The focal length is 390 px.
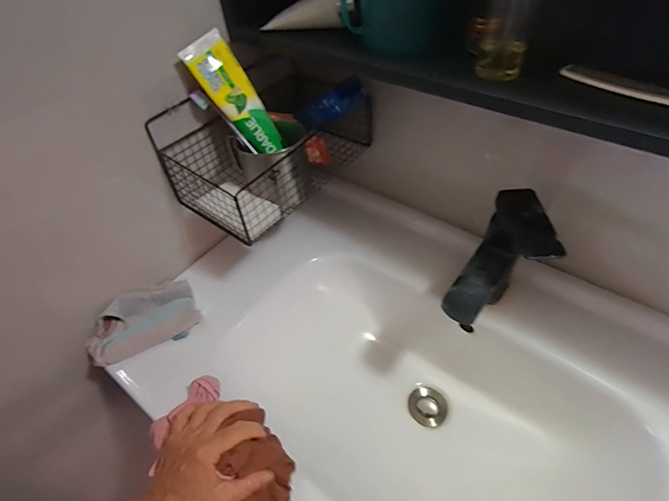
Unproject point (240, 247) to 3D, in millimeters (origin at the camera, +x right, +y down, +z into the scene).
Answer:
(-154, -5, 647)

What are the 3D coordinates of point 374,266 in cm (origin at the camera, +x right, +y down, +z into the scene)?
(6.6, 2.6, 64.7)

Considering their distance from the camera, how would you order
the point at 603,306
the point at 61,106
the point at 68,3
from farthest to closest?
1. the point at 603,306
2. the point at 61,106
3. the point at 68,3

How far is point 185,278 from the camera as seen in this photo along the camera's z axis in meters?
0.62

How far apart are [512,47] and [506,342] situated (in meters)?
0.40

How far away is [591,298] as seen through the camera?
0.58 m

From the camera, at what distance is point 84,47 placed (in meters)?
0.29

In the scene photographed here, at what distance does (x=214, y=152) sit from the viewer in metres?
0.58

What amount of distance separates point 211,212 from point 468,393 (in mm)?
447

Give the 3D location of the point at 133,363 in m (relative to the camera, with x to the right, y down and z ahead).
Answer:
(-0.272, 0.152, 0.530)

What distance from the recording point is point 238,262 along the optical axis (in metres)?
0.64

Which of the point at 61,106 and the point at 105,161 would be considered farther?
the point at 105,161

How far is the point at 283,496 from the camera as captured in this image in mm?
404

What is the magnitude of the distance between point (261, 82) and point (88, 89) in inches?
11.38

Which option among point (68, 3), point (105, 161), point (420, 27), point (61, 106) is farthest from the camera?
point (105, 161)

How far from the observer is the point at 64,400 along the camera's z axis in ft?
1.82

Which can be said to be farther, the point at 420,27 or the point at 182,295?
the point at 182,295

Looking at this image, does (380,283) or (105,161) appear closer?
(105,161)

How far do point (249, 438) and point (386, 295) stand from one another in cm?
31.6

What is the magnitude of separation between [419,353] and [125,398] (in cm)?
46.0

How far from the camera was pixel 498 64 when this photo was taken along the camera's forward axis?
0.36 metres

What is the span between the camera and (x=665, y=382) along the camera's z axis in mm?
532

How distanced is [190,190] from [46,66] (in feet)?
0.90
